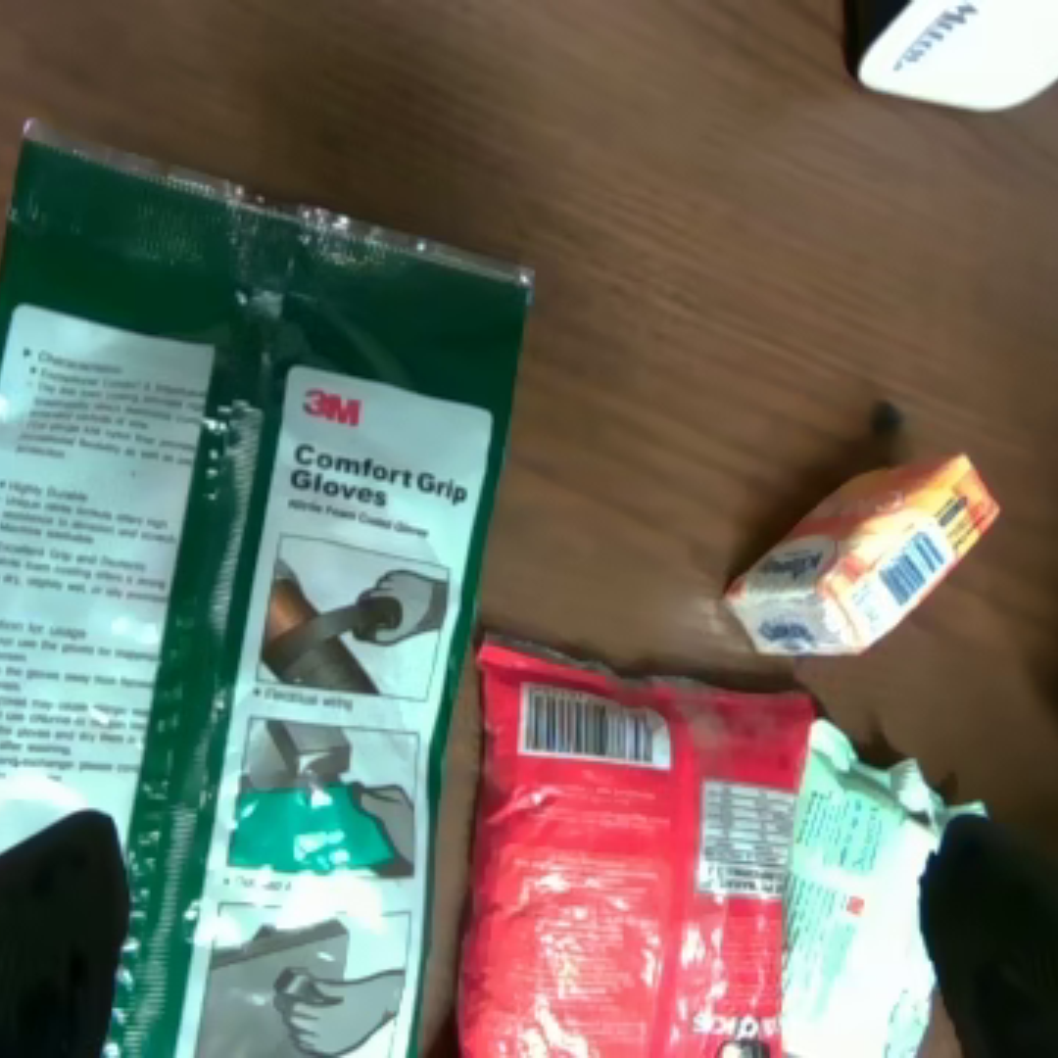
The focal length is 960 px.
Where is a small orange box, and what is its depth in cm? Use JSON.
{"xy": [880, 542], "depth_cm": 28.1}
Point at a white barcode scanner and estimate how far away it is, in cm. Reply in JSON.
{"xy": [959, 54], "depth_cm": 34.3}
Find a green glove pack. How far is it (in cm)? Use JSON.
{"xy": [239, 407], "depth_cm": 25.3}
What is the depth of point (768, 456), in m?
0.33
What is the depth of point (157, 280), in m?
0.25
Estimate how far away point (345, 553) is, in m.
0.26
